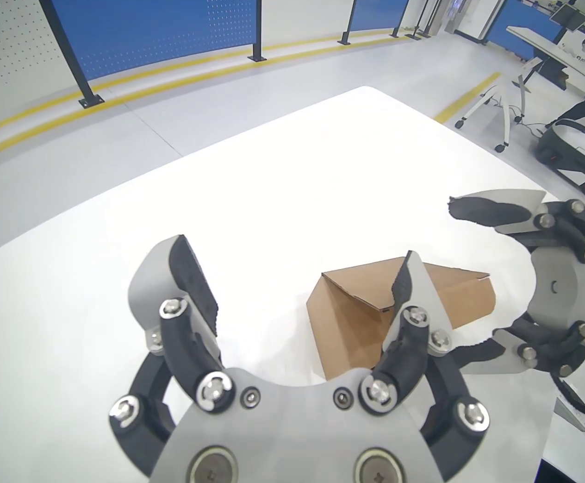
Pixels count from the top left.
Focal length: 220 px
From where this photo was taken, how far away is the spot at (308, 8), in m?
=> 1.957m
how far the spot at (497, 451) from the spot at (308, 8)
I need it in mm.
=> 2996mm
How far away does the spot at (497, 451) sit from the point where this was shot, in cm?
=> 18.6cm
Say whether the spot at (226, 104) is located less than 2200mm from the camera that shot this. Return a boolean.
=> true
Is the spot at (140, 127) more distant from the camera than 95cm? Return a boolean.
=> true
